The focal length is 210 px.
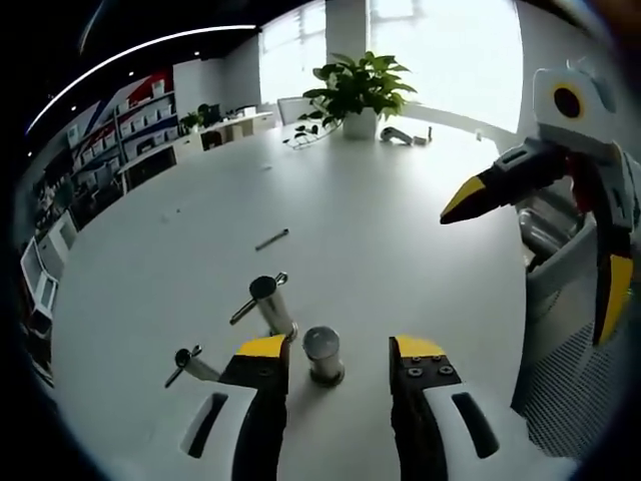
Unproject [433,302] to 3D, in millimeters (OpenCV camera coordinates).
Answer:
(99, 57, 191)

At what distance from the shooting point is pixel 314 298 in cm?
20.2

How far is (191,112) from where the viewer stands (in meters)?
2.049

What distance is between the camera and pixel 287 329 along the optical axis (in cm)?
15.9

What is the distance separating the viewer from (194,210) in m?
0.347

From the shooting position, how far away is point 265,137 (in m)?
0.842

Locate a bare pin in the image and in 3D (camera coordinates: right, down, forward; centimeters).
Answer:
(323, 353), at (-0.6, 5.5, 9.8)

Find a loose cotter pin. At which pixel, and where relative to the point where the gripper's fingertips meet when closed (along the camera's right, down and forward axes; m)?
(271, 238), offset (-0.085, -0.067, 0.153)

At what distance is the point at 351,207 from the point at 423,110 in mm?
2236

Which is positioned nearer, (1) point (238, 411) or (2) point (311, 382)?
(1) point (238, 411)

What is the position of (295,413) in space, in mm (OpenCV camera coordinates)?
(-29, 123, 118)

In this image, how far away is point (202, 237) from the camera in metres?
0.280

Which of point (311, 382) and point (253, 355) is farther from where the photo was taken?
point (311, 382)

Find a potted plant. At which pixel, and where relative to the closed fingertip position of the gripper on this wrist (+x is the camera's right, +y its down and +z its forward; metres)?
[361,90], offset (0.086, -0.588, 0.466)

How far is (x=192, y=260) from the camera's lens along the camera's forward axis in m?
0.243

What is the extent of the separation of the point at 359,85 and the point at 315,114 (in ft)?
0.614

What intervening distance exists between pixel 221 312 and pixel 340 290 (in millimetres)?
124

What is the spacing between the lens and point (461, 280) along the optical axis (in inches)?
8.25

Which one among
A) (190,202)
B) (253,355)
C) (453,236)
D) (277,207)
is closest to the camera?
(253,355)

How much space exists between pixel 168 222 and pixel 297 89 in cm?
338.1
